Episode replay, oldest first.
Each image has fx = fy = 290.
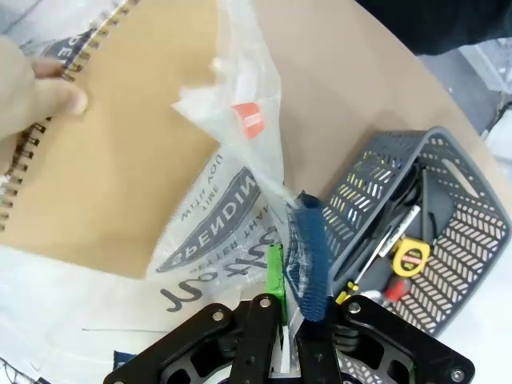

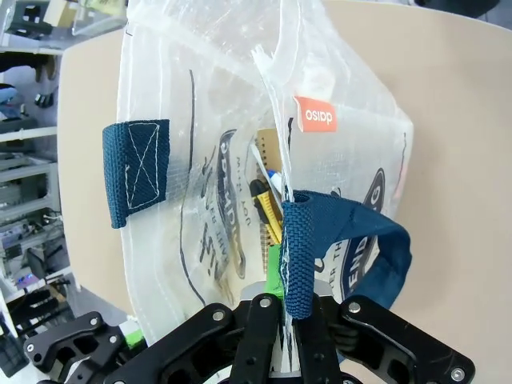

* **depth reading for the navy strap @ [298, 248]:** 9.2 cm
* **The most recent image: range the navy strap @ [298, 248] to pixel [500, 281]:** 39.5 cm
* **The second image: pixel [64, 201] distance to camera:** 60.4 cm
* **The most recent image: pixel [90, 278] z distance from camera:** 62.0 cm
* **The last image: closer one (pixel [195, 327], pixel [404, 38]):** pixel [195, 327]
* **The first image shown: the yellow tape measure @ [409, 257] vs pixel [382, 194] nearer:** pixel [382, 194]
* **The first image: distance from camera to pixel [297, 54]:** 32.7 cm
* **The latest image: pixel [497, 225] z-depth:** 28.2 cm
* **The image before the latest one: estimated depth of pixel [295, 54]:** 32.7 cm
